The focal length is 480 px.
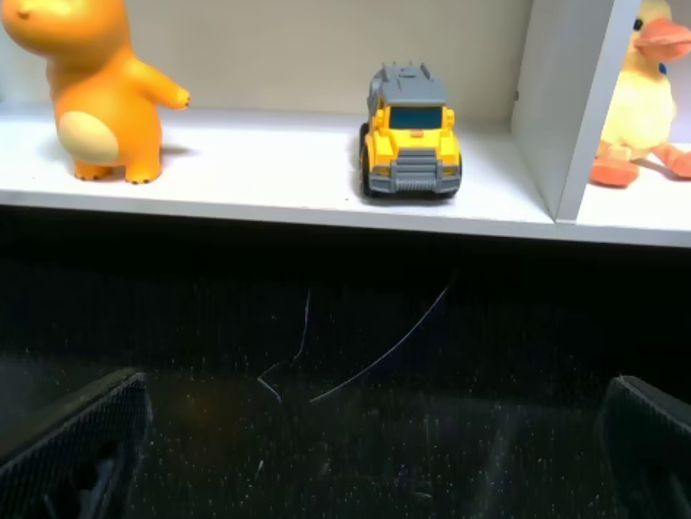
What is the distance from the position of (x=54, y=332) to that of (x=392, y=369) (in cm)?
24.5

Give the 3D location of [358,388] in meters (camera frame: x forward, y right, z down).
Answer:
(0.300, 0.008, 0.082)

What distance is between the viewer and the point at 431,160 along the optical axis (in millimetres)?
283

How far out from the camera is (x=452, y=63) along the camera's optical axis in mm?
427

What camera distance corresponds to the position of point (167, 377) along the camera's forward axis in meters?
0.31

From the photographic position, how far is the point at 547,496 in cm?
24.0

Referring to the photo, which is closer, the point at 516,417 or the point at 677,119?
the point at 516,417

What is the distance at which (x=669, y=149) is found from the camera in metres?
0.34

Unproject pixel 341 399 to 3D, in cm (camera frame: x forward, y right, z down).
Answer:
(29.2, -0.3, 8.7)

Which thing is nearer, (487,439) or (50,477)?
(50,477)

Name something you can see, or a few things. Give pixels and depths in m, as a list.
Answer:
- yellow truck [411, 130]: 0.289 m
- duck [642, 89]: 0.315 m

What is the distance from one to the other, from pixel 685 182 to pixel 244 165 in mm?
317

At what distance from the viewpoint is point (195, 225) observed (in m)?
0.47

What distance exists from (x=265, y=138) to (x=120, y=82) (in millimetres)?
131

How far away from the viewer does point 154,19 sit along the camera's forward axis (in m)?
0.44

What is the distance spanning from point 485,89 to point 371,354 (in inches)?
10.66

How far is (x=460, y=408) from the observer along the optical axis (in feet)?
0.94

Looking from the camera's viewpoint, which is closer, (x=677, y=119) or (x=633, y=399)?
(x=633, y=399)
